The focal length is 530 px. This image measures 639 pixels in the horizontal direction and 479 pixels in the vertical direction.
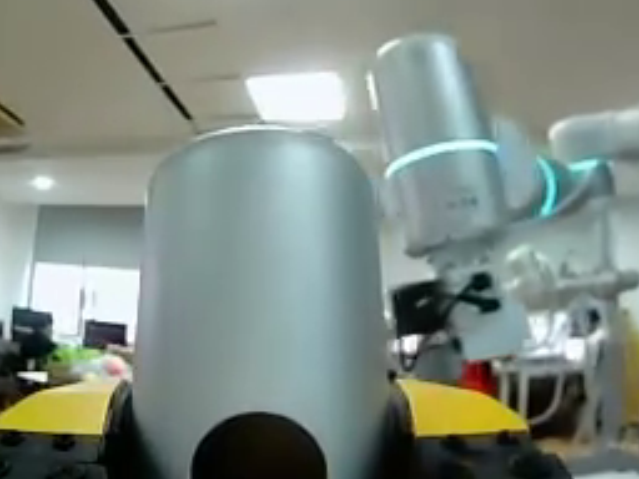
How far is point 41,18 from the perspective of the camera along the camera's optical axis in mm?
2476

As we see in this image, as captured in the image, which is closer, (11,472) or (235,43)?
(11,472)

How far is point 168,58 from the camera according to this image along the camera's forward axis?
9.882 feet

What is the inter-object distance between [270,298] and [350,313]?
15 mm

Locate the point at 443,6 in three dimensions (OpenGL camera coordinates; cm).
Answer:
(67.8, 120.8, -255.0)

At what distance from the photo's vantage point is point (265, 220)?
0.092 metres

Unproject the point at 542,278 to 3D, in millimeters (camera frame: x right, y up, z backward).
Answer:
(726, -144, -1616)

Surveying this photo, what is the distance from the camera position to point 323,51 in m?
2.994

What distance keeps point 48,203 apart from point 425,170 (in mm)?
5965

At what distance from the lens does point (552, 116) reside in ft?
12.281

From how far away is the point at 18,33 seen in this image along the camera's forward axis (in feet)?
8.508

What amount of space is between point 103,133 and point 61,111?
1.649 feet

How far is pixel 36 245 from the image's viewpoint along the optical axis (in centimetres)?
540.0

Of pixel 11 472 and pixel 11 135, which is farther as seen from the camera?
pixel 11 135

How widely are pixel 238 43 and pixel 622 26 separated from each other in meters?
2.327

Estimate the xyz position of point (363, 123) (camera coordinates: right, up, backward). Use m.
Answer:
(0.342, 0.882, -3.982)

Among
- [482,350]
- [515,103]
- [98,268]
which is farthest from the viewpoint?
[98,268]

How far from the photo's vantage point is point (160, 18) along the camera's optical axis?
2602 millimetres

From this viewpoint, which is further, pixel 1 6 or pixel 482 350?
pixel 1 6

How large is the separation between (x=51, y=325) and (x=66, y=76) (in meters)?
2.907

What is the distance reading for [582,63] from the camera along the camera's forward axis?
301.4 cm

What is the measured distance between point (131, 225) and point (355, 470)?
5631mm

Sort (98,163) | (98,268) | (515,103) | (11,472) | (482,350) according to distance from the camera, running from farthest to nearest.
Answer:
(98,268) → (98,163) → (515,103) → (482,350) → (11,472)
